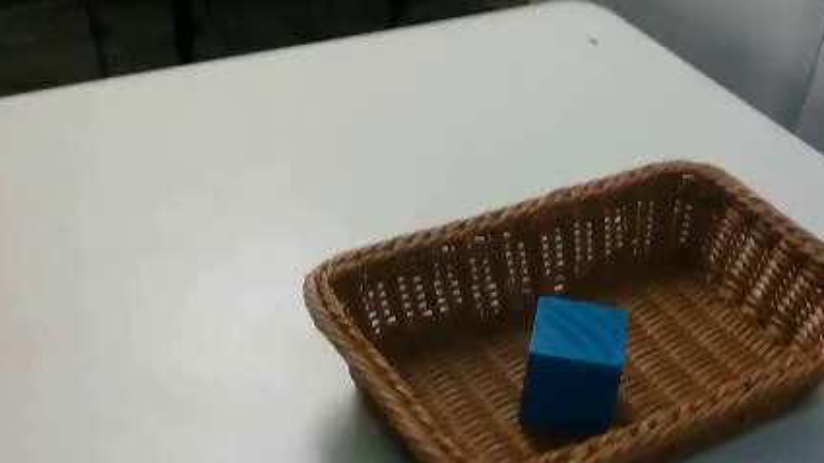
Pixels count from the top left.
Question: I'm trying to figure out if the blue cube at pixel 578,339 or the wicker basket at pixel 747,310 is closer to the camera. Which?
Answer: The blue cube.

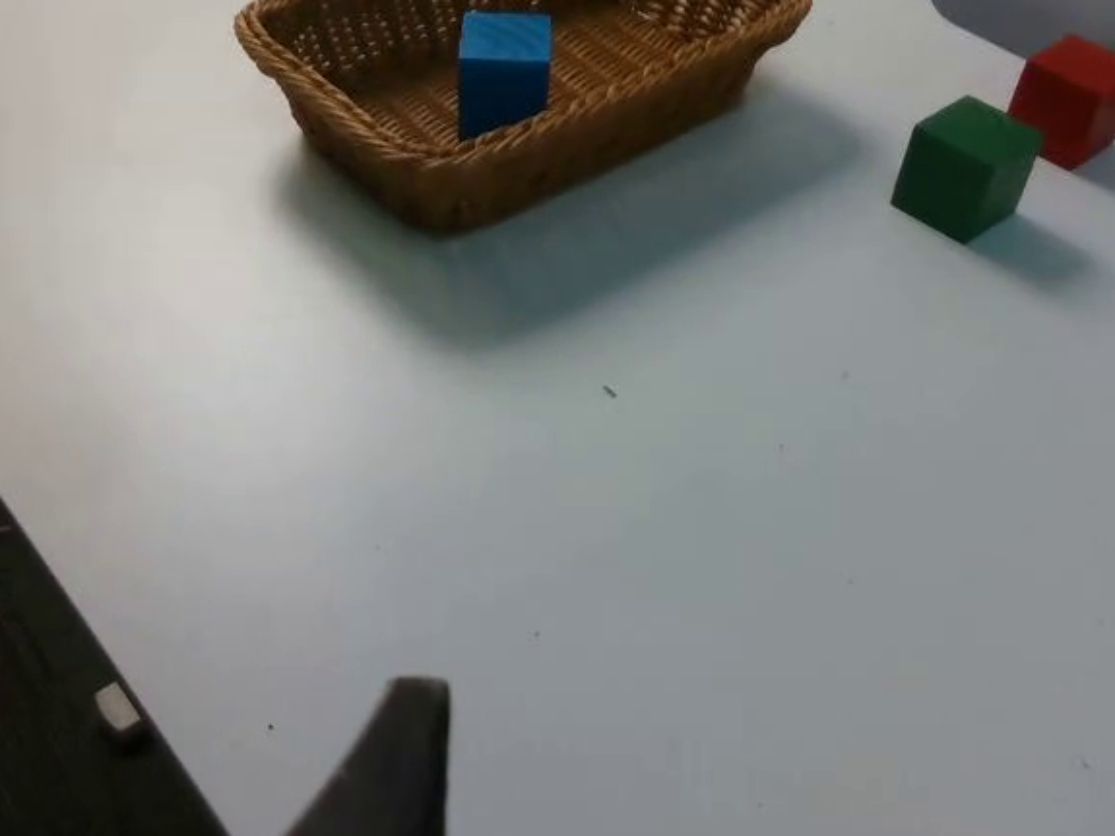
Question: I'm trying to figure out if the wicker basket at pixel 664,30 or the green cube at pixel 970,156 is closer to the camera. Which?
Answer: The green cube.

